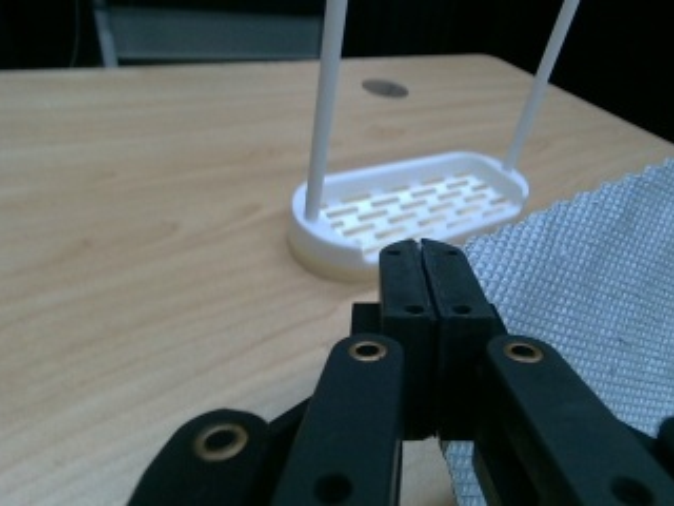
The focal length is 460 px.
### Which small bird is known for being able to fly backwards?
the hummingbird

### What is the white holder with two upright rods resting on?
a light wooden table

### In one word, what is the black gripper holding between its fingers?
nothing

### Please compare pixel (x=119, y=230) and pixel (x=234, y=106) and say which is nearer to the camera.
pixel (x=119, y=230)

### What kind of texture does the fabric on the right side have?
a bumpy, waffle-like weave

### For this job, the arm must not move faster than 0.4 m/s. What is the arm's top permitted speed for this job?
0.4 m/s

